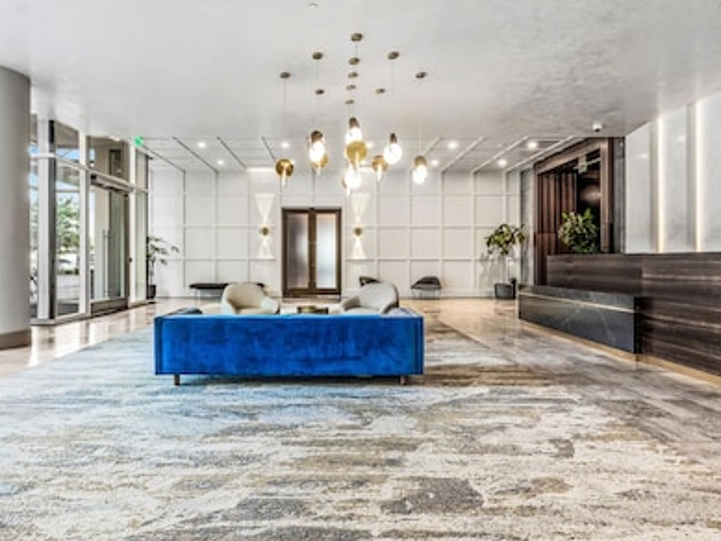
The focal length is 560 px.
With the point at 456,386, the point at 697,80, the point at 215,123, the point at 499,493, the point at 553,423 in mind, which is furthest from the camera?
the point at 215,123

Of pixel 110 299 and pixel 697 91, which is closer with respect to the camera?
pixel 697 91

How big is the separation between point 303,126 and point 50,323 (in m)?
5.57

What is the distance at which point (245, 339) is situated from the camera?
16.4 feet

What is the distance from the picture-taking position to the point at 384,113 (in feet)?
29.5

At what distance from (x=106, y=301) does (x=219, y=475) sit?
9.82 meters

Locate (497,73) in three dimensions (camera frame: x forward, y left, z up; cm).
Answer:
(717, -170, 249)

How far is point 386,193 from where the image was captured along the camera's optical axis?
1542cm

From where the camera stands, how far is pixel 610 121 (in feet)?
32.1

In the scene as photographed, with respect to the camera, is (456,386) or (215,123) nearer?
(456,386)

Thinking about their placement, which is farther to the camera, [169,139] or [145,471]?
[169,139]

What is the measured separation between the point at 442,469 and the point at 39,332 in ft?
25.3

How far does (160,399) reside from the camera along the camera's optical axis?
4.52 meters

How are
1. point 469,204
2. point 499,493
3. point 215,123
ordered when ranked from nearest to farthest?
1. point 499,493
2. point 215,123
3. point 469,204

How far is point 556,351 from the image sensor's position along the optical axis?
733 centimetres

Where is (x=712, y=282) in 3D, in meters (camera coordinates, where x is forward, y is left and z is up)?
(5.46, -3.24, -0.11)

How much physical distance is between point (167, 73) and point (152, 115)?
89.1 inches

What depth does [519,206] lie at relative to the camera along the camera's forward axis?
15617 mm

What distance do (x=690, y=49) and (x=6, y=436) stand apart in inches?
299

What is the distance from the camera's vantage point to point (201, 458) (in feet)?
10.6

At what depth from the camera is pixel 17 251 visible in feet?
22.5

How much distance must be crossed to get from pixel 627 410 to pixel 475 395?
1.14 m

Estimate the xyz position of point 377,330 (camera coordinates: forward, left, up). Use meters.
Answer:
(5.10, -0.13, -0.54)
